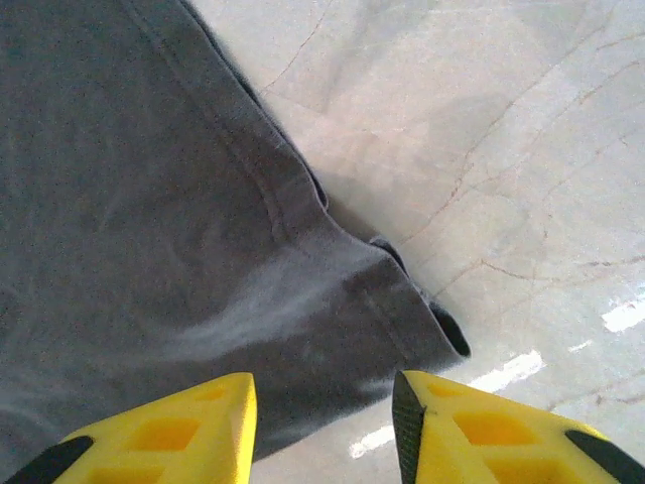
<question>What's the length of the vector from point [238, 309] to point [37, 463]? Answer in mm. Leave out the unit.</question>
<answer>120</answer>
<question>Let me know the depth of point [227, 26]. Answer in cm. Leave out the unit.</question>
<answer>16.3</answer>
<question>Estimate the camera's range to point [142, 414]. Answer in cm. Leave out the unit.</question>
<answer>7.0</answer>
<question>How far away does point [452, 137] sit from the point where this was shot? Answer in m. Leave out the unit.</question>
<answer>0.146</answer>
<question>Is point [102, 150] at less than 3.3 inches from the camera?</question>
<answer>no</answer>
